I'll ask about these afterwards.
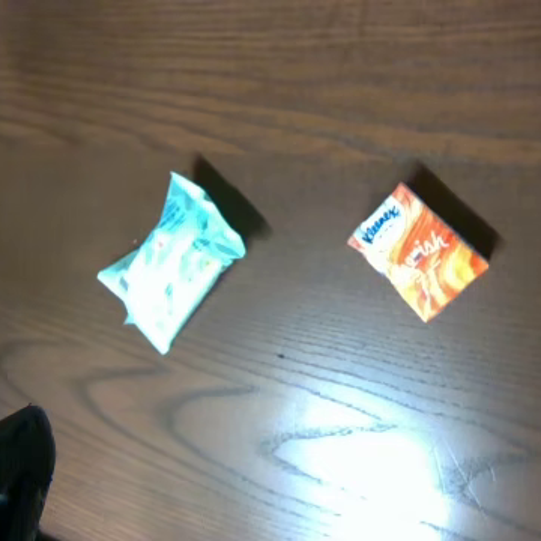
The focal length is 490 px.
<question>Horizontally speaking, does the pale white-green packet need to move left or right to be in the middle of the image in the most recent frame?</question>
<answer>Right</answer>
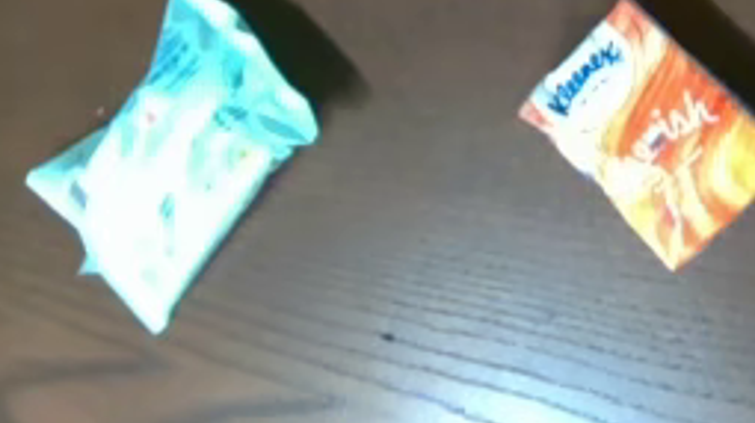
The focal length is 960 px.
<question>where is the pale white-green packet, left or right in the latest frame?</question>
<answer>Left</answer>
